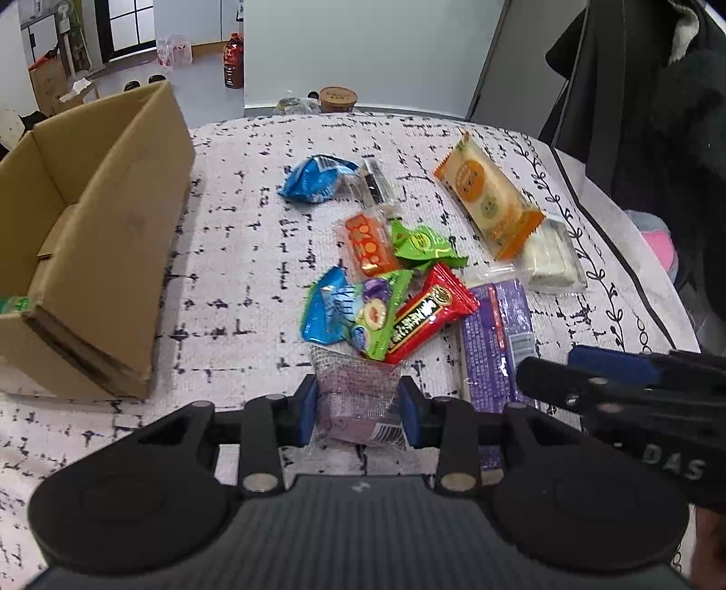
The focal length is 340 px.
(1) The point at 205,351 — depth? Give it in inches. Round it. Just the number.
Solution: 7
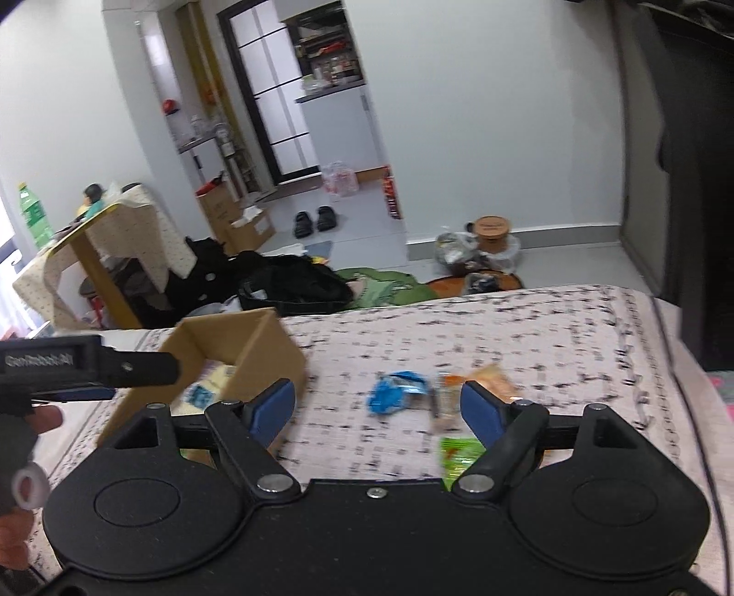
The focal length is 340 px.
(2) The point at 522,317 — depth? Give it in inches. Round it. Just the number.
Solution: 13
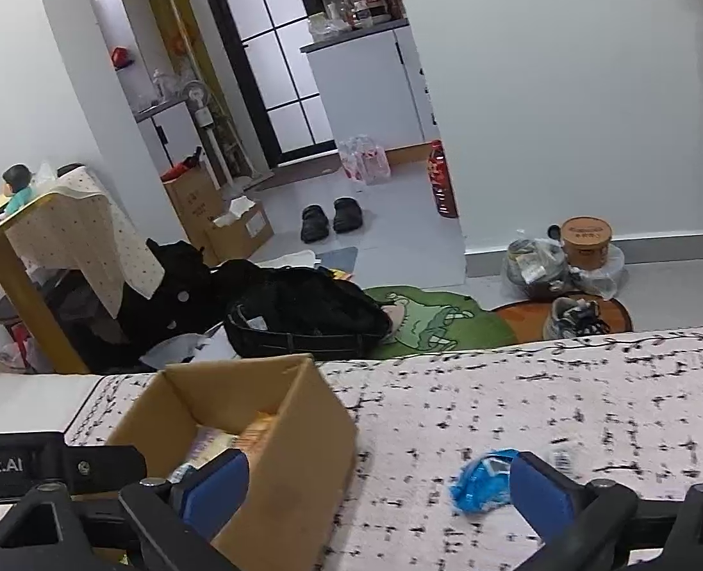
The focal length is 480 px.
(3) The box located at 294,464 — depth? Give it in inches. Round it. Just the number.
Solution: 11
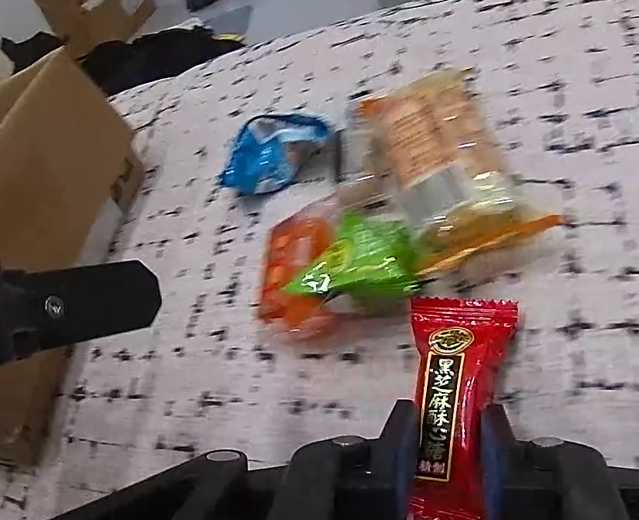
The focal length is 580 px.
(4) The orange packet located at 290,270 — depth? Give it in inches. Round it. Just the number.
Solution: 8
